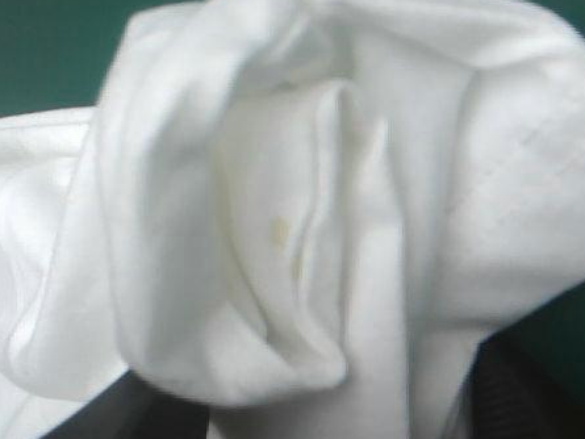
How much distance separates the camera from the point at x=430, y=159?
9.9cm
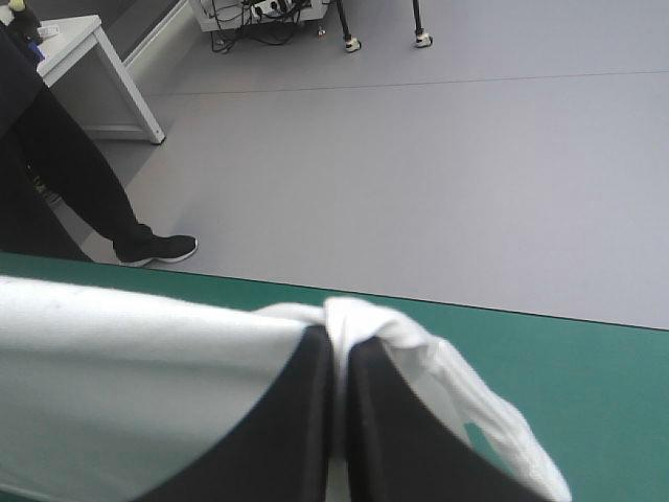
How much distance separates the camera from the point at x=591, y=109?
189.6cm
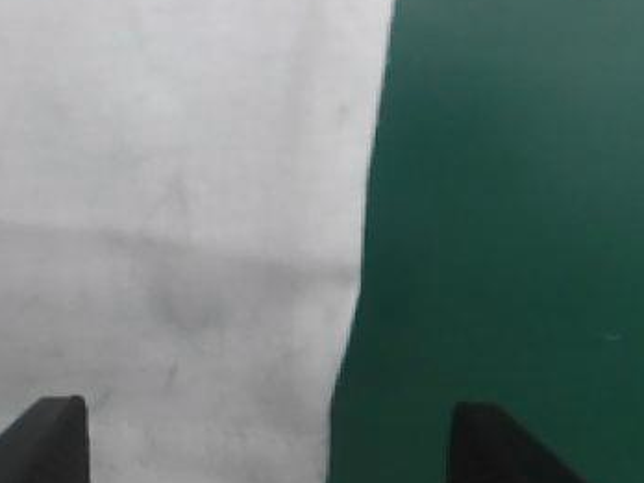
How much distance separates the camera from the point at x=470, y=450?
11.1cm
